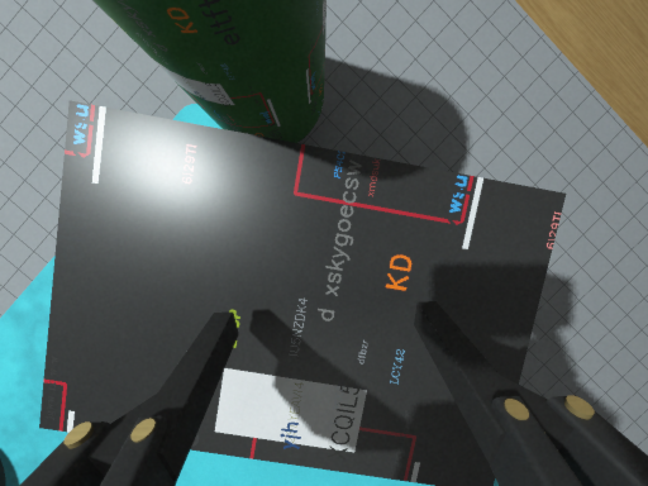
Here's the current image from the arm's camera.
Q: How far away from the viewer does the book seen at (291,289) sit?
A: 11.1 cm.
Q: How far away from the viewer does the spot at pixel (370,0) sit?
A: 13.4 cm.
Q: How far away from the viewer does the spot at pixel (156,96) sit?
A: 13.6 cm.
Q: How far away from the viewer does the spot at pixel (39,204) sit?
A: 14.0 cm.
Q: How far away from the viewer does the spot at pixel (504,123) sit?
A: 14.1 cm.
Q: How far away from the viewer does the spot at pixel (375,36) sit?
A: 13.6 cm.
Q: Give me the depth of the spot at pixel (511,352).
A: 11.5 cm.
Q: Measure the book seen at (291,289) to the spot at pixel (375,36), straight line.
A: 15.7 cm.
